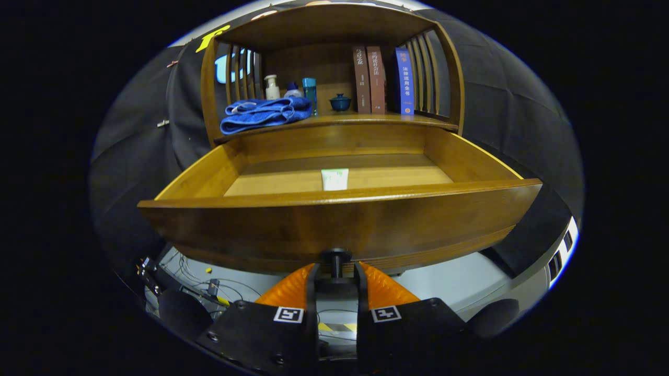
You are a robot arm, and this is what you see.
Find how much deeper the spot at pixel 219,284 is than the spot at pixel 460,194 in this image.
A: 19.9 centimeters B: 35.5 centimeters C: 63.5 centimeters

C

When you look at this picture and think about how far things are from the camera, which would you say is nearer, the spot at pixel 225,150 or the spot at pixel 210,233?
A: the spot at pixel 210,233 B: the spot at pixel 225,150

A

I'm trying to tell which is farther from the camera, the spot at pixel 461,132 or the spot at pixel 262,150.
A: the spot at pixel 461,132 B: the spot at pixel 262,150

B

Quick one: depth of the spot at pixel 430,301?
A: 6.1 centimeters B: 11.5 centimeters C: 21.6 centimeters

A

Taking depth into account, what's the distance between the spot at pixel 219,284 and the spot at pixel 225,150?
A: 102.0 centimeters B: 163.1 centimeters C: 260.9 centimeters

A

